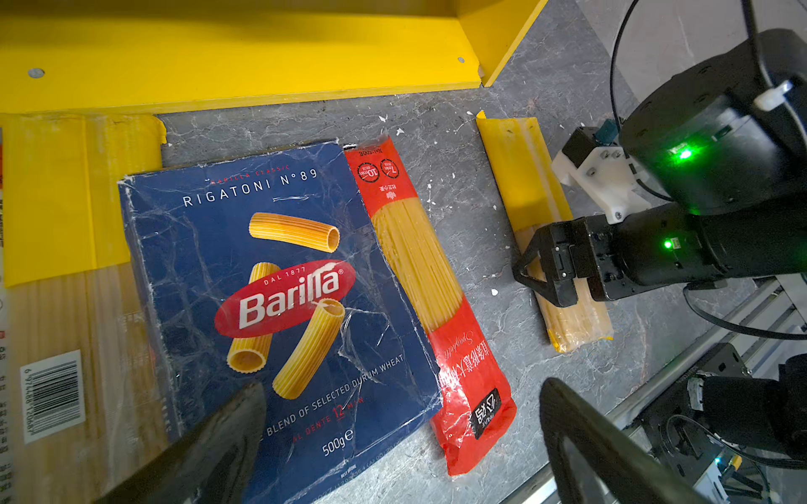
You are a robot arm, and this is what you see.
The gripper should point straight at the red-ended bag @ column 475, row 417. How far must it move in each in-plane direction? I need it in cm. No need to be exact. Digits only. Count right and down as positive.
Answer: +6, +13
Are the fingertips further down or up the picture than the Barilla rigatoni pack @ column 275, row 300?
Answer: down
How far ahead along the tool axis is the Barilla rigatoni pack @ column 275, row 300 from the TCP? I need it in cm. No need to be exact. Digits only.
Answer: 9
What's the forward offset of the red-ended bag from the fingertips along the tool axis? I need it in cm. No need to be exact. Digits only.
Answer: 8
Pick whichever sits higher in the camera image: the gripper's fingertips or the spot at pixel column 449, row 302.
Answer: the spot at pixel column 449, row 302
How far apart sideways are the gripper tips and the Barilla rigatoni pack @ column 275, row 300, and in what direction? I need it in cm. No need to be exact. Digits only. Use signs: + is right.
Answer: -8
